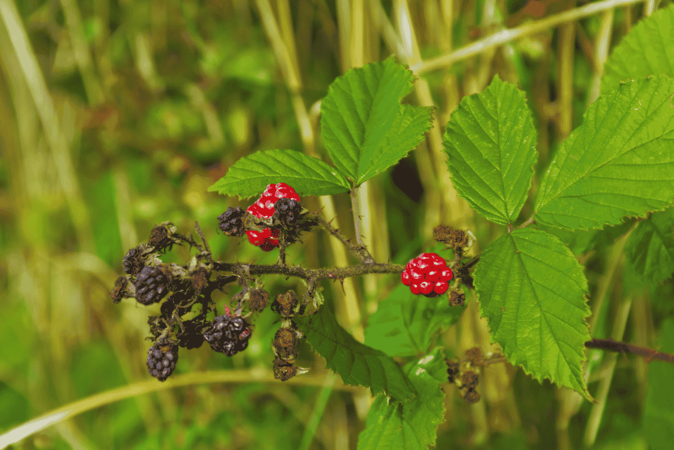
What would you say the width of the green serrated leaf near (x=536, y=305) is? Reply in plain English.
Answer:
About 0.029 m.
please estimate depth for the thorny stem near (x=344, y=241)
Reply in plain English.
Answer:
It's 0.177 m away.
How wide is the ripe black blackberry near (x=228, y=334), so I know how far to open the claw? Reply in plain English.
Answer:
Maybe 0.013 m.
